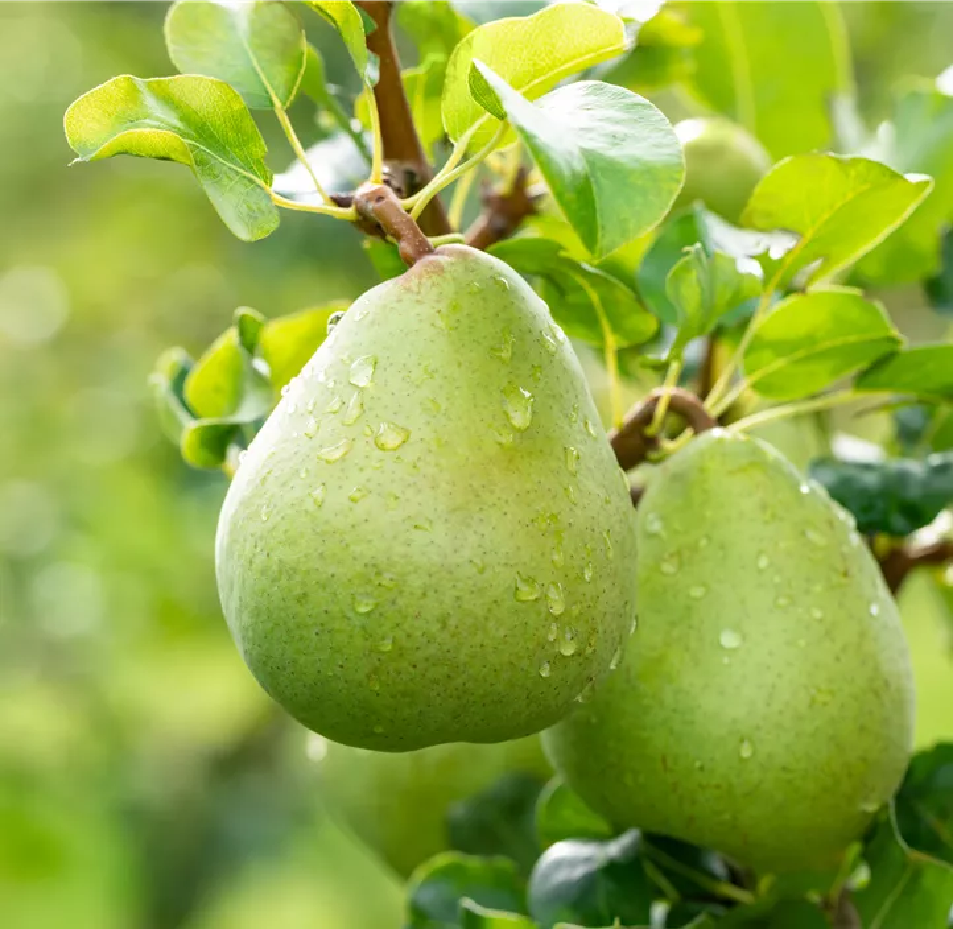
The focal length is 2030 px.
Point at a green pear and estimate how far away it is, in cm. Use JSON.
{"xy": [430, 519], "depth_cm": 36.3}
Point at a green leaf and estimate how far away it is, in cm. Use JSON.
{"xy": [184, 139], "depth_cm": 38.0}
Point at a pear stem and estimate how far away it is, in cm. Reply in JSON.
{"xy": [392, 221], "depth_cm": 39.0}
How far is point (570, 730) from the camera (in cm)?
43.8
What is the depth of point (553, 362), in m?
0.390
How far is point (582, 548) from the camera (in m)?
0.373
